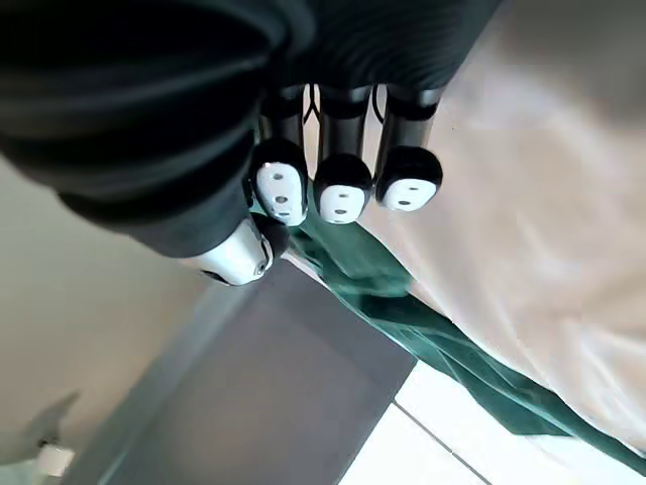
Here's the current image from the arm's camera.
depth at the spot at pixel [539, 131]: 15 centimetres
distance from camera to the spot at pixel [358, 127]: 10 centimetres
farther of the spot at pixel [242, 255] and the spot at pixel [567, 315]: the spot at pixel [567, 315]
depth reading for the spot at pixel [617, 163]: 14 centimetres
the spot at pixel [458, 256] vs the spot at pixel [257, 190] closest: the spot at pixel [257, 190]
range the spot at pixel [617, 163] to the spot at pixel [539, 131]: 4 centimetres
